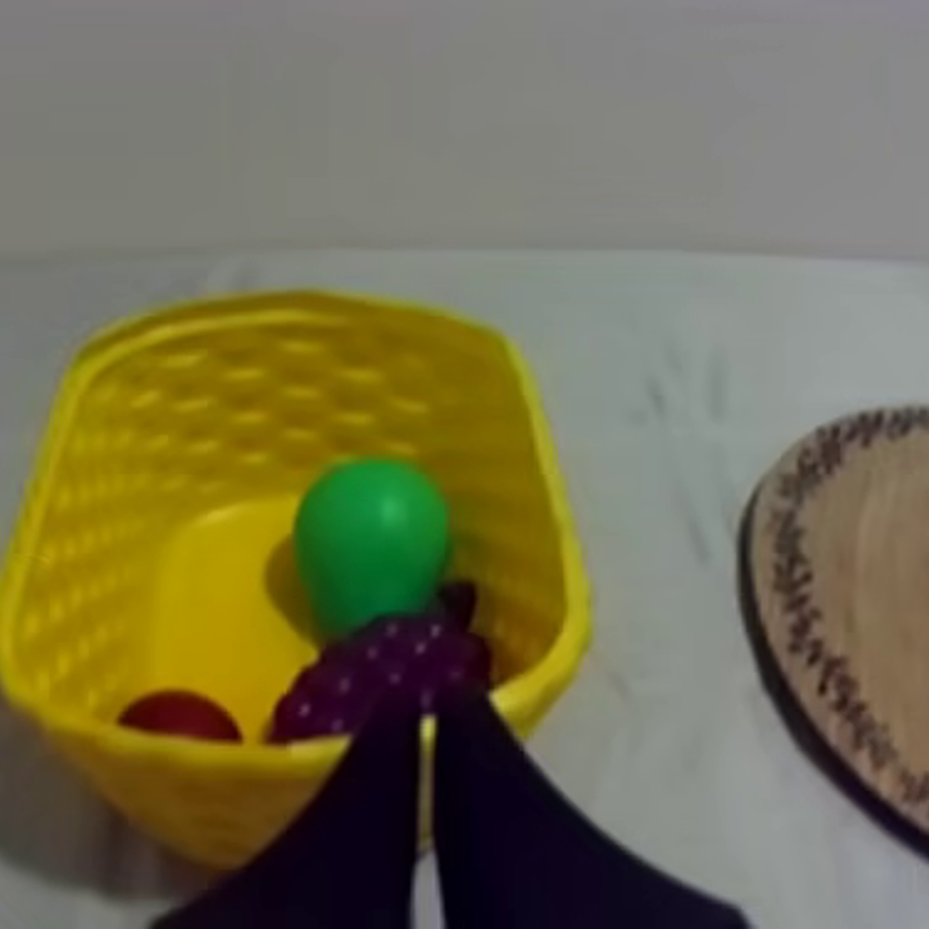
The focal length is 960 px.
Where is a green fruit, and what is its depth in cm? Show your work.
Position in the image: (374, 520)
Edge pixels: (298, 565), (448, 515)
Size in pixels = √((448 - 298)² + (565 - 515)²) = 158 px
Actual size ≈ 6.5 cm
Distance from the camera = focal length × actual size / size in pixels = 960 × 6.5 / 158 = 39.5 cm
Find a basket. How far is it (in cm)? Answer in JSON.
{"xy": [228, 391], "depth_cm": 43.4}
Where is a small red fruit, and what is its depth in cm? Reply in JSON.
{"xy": [171, 710], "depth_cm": 32.9}
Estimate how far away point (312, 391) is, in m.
0.439
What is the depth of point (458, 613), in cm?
39.2
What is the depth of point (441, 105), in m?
0.650
